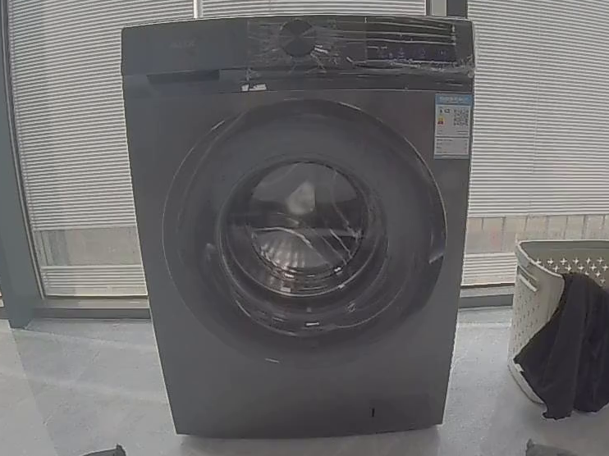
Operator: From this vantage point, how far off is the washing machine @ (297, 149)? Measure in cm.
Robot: roughly 67.9 cm
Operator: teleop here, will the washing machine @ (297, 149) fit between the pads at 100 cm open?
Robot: yes
